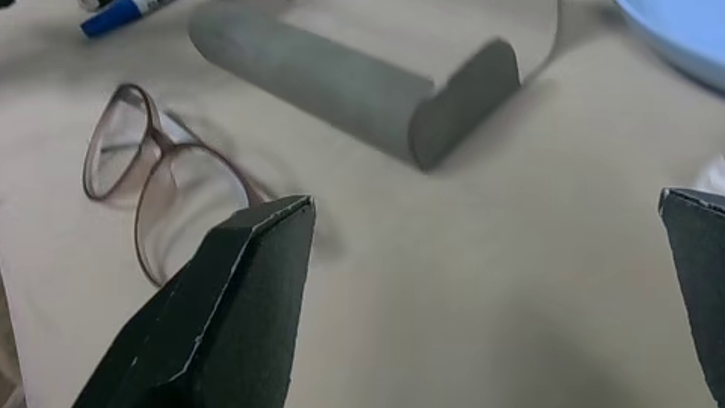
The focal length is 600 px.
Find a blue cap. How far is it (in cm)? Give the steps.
Position in the image: (123, 11)
Opposite edges: (87, 36), (135, 4)
Apparent size = √((135 − 87)² + (36 − 4)²) = 58 px
True size ≈ 3.1 cm
Depth = focal length × true size / apparent size = 600 × 3.1 / 58 = 32.1 cm
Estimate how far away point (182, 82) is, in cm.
28.7
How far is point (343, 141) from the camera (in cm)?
22.7
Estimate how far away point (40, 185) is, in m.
0.251
